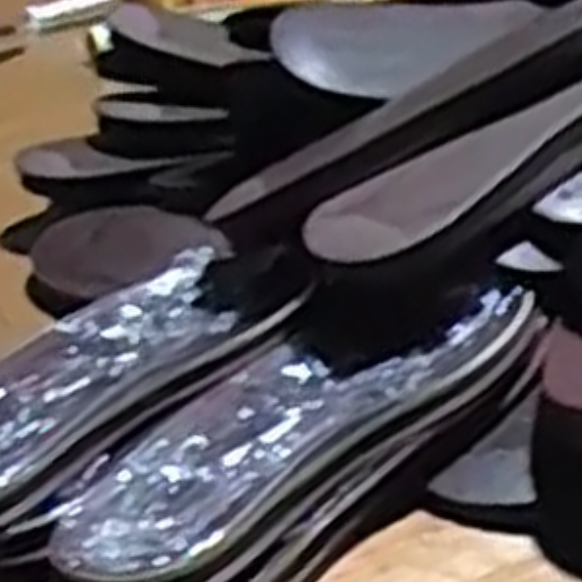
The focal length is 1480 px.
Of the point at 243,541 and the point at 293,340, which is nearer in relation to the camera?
the point at 243,541

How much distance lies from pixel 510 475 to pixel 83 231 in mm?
381

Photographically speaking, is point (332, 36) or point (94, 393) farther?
point (332, 36)

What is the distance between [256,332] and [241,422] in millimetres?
81

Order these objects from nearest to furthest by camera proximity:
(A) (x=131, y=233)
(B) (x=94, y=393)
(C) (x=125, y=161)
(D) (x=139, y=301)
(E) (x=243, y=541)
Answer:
(E) (x=243, y=541) → (B) (x=94, y=393) → (D) (x=139, y=301) → (A) (x=131, y=233) → (C) (x=125, y=161)

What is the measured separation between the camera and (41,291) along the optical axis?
95.0 centimetres

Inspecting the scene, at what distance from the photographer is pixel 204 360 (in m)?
0.69

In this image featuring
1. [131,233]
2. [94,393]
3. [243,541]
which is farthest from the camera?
[131,233]

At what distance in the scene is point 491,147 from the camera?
2.313 feet

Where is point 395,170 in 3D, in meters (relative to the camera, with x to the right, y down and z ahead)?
(0.051, -0.058, 0.725)

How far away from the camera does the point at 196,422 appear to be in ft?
2.15

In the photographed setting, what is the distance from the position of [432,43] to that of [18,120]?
0.75m

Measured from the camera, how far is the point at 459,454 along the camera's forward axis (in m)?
0.67

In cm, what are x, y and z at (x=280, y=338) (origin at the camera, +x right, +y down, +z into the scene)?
(-0.5, 2.3, 71.4)

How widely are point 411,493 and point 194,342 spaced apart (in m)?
0.14

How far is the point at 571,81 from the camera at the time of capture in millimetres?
733

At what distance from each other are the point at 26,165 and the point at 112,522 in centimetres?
45.6

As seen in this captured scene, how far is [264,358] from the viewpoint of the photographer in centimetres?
70.0

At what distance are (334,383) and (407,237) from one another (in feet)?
0.25

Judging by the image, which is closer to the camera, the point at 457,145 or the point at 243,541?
the point at 243,541

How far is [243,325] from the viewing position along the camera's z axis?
0.73 meters

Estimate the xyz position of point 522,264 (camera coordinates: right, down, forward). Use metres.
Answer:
(0.111, -0.013, 0.722)

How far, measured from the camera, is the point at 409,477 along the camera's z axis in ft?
2.13
